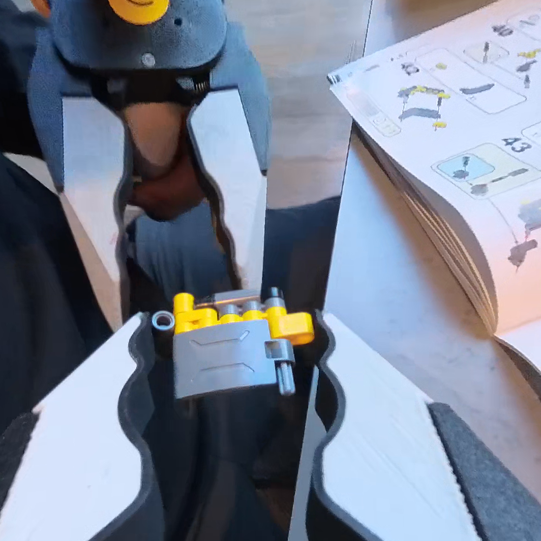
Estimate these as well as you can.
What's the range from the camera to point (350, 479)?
~7.1 centimetres
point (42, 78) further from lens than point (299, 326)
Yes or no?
Yes
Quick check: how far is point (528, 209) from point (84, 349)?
~19.9 centimetres
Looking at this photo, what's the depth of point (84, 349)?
~19.0 centimetres
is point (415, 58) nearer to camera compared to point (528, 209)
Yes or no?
No
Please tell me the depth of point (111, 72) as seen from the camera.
~18.8 centimetres
